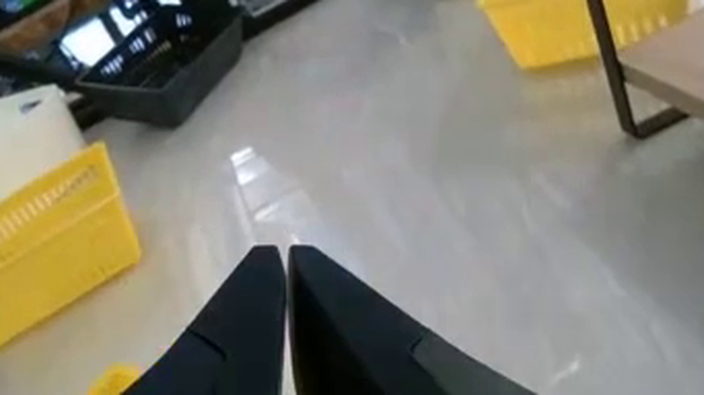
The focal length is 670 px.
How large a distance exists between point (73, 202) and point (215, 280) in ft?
0.563

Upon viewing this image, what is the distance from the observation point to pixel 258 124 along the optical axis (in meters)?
0.533

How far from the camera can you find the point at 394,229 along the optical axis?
1.227 feet

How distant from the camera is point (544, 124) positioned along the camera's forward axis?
395mm

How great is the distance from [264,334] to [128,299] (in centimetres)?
37.5

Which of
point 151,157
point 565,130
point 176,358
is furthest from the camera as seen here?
point 151,157

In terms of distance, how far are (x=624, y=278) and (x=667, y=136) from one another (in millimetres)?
93

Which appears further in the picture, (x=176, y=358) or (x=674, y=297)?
(x=674, y=297)

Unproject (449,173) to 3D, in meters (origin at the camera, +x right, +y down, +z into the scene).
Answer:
(0.053, -0.014, 0.393)

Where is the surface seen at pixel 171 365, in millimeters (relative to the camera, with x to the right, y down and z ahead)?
(-18, 17, 65)

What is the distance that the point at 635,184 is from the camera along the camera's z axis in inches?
13.15

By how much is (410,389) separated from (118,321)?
37.6cm

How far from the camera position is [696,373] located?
9.99 inches

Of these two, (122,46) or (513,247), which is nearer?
(513,247)

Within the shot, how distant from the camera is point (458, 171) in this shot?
15.40 inches

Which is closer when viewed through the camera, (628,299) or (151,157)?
(628,299)

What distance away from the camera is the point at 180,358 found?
0.067m

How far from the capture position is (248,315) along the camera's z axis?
7.8cm

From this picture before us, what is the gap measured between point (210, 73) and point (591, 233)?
1.332 ft

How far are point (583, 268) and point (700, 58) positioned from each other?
0.101 metres

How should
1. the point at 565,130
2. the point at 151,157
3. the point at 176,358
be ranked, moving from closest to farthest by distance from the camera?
the point at 176,358 < the point at 565,130 < the point at 151,157

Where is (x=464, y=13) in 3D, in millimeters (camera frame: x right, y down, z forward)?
(85, -144, 539)

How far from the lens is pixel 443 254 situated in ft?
1.134
